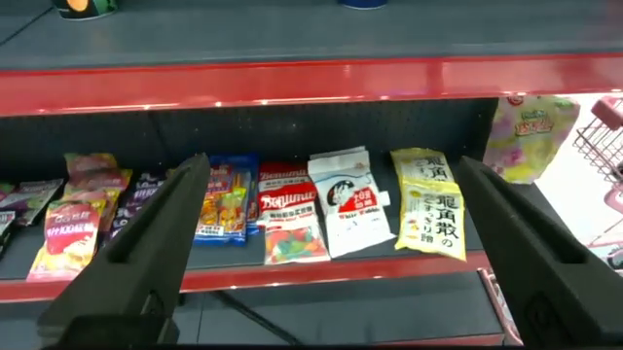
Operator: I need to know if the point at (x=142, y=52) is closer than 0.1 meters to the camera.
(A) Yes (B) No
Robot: (B)
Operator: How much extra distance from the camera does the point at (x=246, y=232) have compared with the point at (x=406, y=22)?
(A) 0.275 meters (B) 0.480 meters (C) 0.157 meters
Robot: (A)
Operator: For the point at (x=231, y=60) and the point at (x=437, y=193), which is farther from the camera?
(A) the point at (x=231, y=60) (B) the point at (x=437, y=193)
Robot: (B)
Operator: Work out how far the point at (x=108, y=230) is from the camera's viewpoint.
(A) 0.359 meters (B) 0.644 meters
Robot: (B)
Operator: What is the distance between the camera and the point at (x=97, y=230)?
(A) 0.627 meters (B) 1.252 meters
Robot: (A)
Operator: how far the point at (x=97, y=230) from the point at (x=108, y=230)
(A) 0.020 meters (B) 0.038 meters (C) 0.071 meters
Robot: (A)
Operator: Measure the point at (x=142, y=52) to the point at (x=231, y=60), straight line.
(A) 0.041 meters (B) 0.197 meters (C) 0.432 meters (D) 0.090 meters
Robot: (D)
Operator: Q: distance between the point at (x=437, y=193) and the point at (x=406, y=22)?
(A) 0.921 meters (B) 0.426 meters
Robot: (B)
